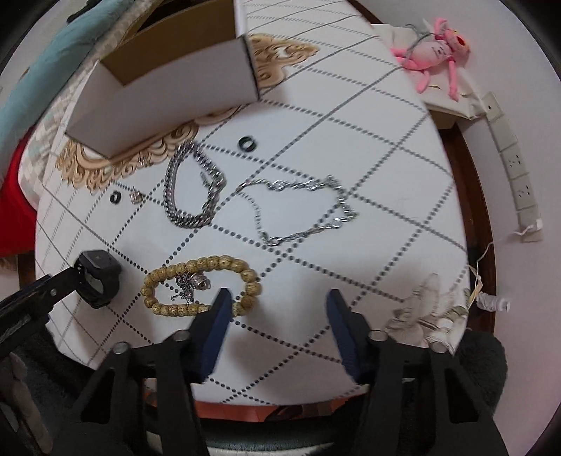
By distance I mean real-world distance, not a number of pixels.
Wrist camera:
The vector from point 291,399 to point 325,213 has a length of 142 millimeters.
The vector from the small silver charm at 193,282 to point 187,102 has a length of 143 millimeters.
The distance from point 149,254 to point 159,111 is 120 millimeters.
